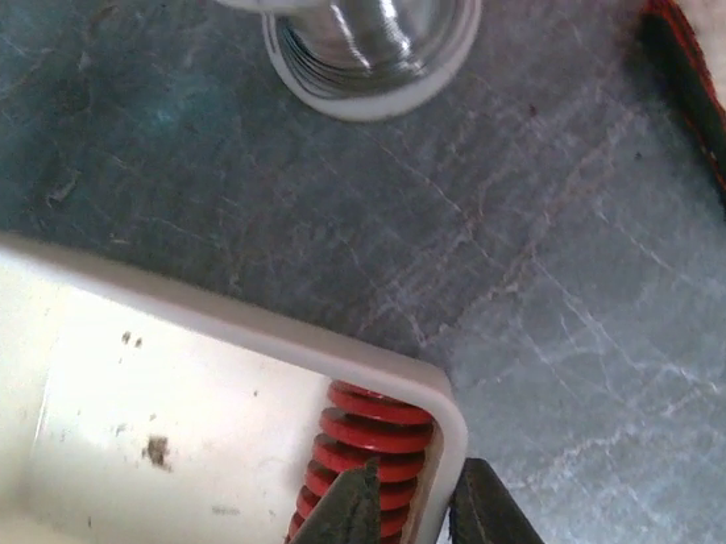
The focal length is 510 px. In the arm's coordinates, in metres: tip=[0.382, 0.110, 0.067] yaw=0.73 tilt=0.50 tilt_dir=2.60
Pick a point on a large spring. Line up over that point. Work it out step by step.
Large spring: pixel (368, 424)
Where the gripper would land: (418, 460)
Gap right in the picture ≈ -0.012 m
Gap up in the picture ≈ 0.007 m
Picture right, in the arm's axes = (cos(yaw), sin(yaw)) = (cos(0.73), sin(0.73)) = (0.745, 0.667)
Picture up, in the arm's axes = (-sin(yaw), cos(yaw)) = (-0.667, 0.745)
Move = gap right · picture right + gap up · picture up = -0.012 · (0.745, 0.667) + 0.007 · (-0.667, 0.745) = (-0.014, -0.003) m
Goal = tip + move = (0.382, 0.110) + (-0.014, -0.003) = (0.368, 0.107) m
Distance to move = √((-0.014)² + (-0.003)²) = 0.014 m
Lined up before the move (within 0.02 m)? 0.014 < 0.02, so yes
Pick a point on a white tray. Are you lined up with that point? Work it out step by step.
White tray: pixel (110, 361)
Where the gripper would land: (418, 460)
Gap right in the picture ≈ -0.100 m
Gap up in the picture ≈ 0.019 m
Picture right, in the arm's axes = (cos(yaw), sin(yaw)) = (cos(0.73), sin(0.73)) = (0.745, 0.667)
Picture up, in the arm's axes = (-sin(yaw), cos(yaw)) = (-0.667, 0.745)
Move = gap right · picture right + gap up · picture up = -0.100 · (0.745, 0.667) + 0.019 · (-0.667, 0.745) = (-0.087, -0.053) m
Goal = tip + move = (0.382, 0.110) + (-0.087, -0.053) = (0.295, 0.057) m
Distance to move = √((-0.087)² + (-0.053)²) = 0.102 m
Lined up (within 0.02 m)? 0.102 ≥ 0.02, so no
